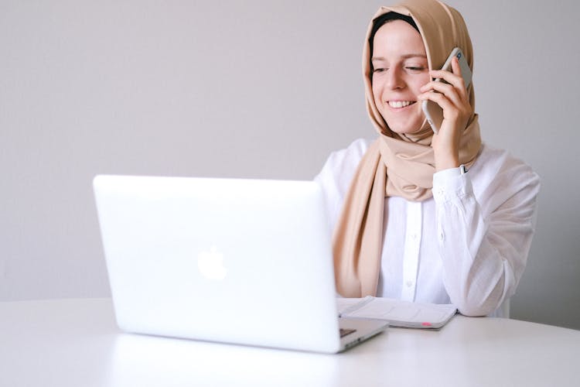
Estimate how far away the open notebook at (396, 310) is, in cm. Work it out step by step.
Edges: (337, 307), (451, 318)
Physical size: about 14.5 cm
Apparent size = sqrt((451 - 337)^2 + (318 - 307)^2) = 115 px
Focal length: about 1230 px
Depth = focal length * physical size / apparent size = 1230 * 14.5 / 115 = 155.1 cm
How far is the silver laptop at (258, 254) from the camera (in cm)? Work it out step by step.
Edges: (115, 317), (387, 326)
Physical size: about 29.8 cm
Apparent size = sqrt((387 - 115)^2 + (326 - 317)^2) = 272 px
Depth = focal length * physical size / apparent size = 1230 * 29.8 / 272 = 134.8 cm
